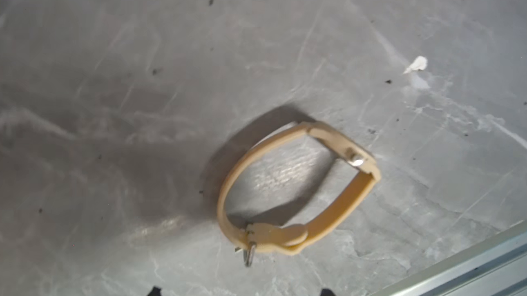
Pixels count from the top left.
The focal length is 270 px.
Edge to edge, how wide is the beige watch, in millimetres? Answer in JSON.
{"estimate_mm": 52}
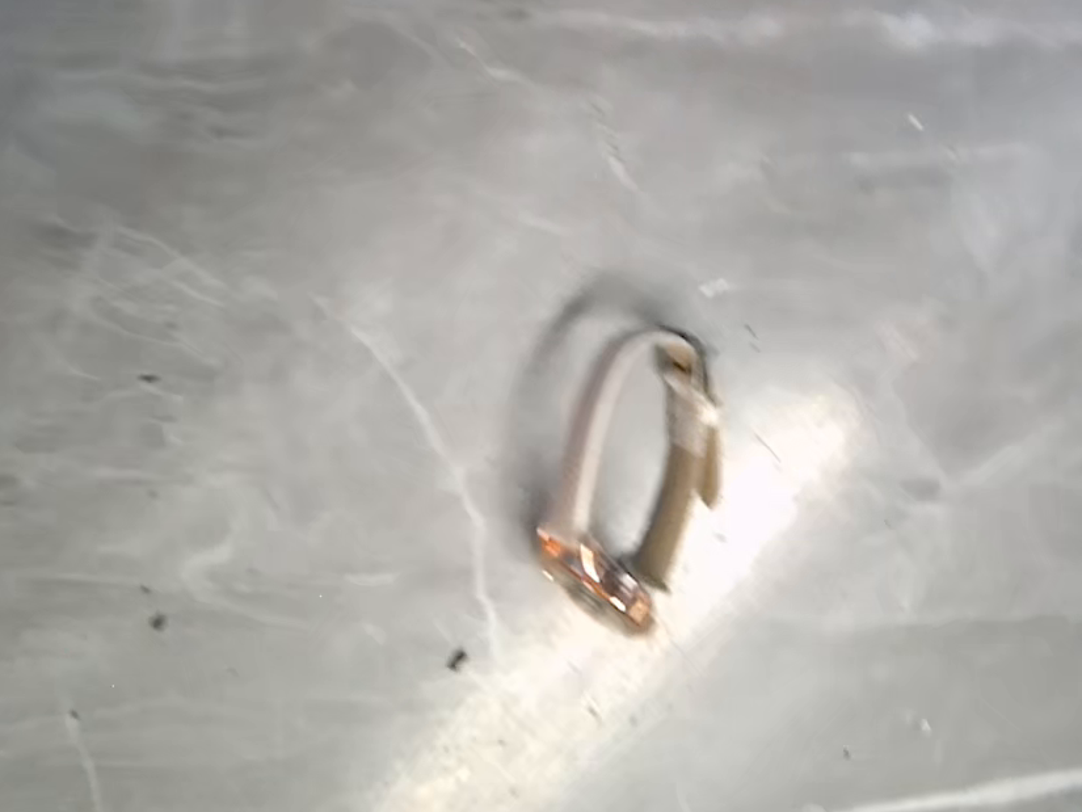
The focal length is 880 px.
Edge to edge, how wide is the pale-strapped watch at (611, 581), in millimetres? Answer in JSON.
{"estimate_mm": 41}
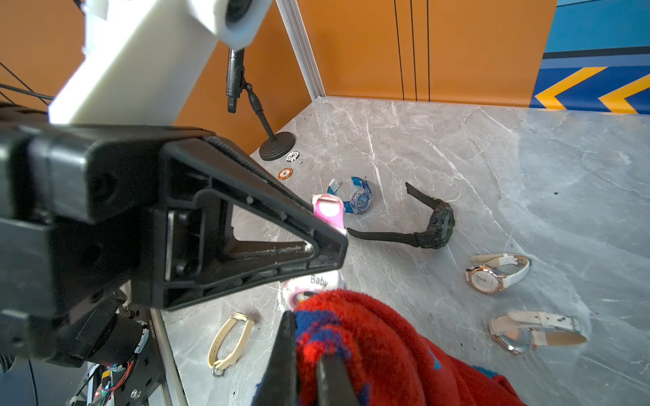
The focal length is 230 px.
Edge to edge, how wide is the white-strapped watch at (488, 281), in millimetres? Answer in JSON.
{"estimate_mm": 42}
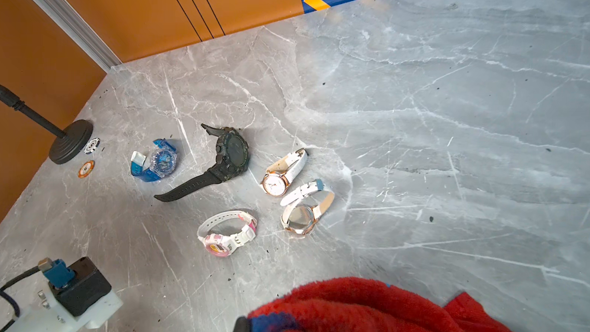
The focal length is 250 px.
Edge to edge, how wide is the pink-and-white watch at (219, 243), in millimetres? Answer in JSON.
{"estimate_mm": 60}
